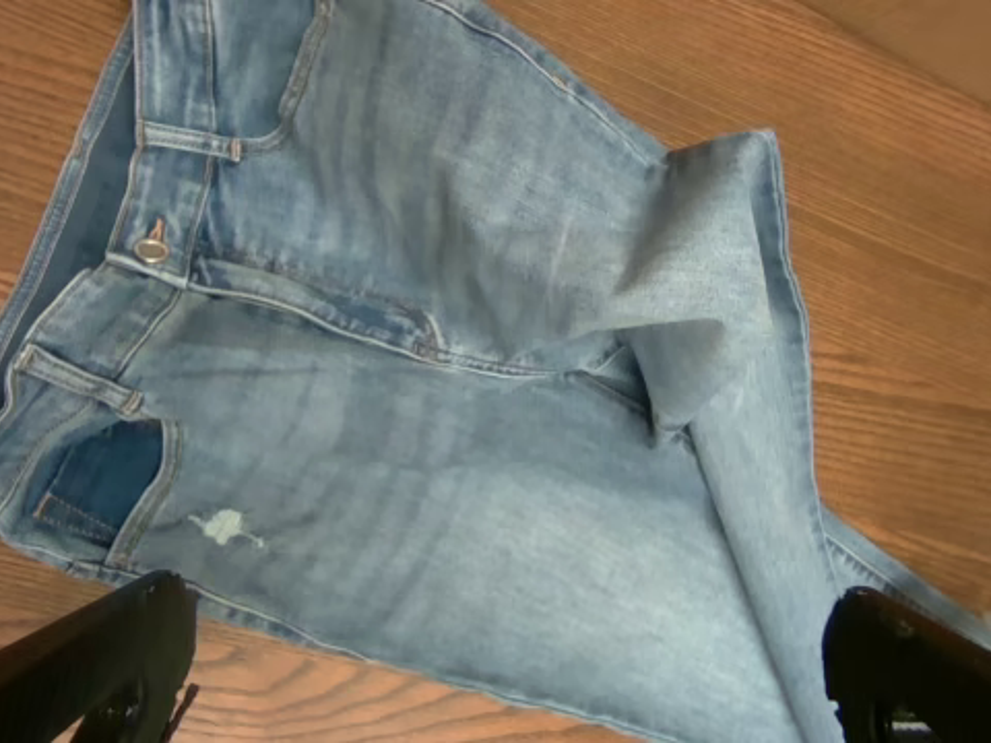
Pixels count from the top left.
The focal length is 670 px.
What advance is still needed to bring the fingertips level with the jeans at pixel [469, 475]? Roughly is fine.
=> 27 cm
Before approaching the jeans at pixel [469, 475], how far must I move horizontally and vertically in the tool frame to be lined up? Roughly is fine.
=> 3 cm left, 17 cm down
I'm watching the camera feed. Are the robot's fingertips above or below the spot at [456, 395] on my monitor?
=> below
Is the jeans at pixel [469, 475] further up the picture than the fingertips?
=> yes
